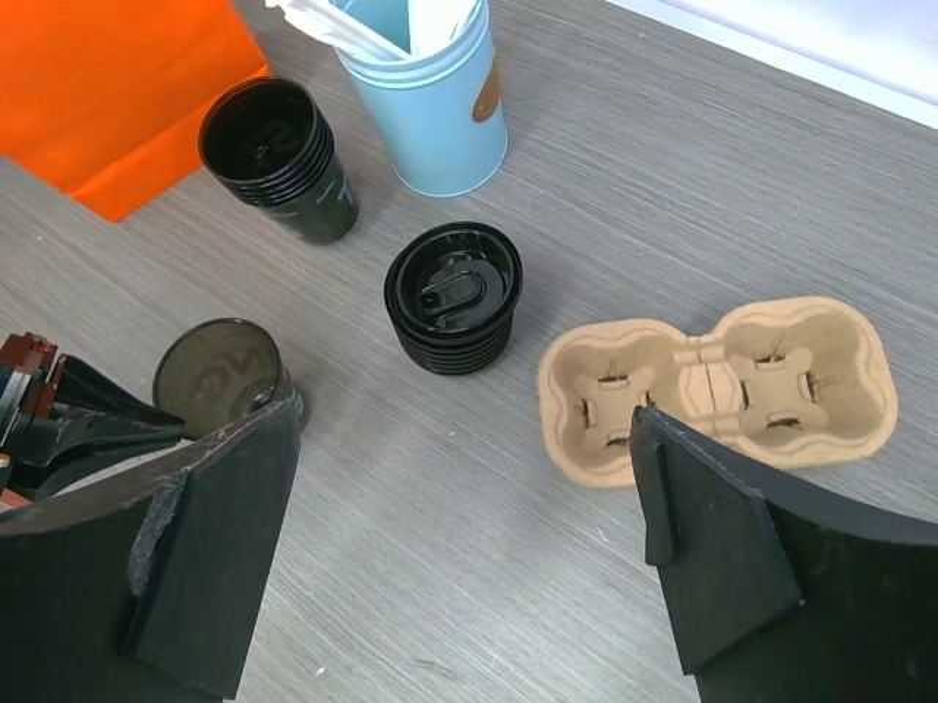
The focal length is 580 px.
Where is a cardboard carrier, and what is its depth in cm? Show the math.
Pixel: (718, 388)
Edge pixels: (539, 413), (890, 372)
Apparent size = sqrt((890 - 539)^2 + (413 - 372)^2) = 353 px
Real size: about 21.6 cm
Distance = focal length * real size / apparent size = 580 * 21.6 / 353 = 35.5 cm
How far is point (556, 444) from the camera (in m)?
0.37
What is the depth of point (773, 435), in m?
0.37
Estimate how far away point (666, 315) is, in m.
0.44
